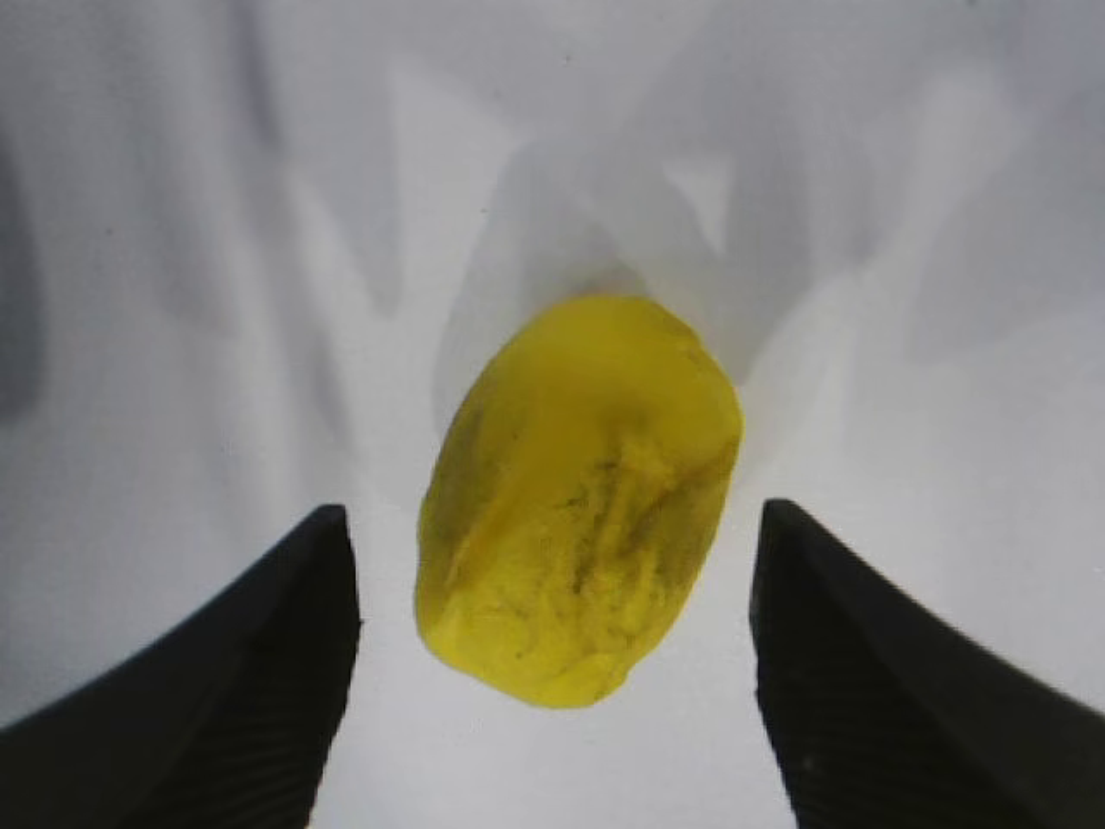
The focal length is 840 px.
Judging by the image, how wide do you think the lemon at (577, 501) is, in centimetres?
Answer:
Approximately 4.8 cm
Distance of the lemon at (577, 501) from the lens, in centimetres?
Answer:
Approximately 12.5 cm
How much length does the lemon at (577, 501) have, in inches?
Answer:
Approximately 2.8 in
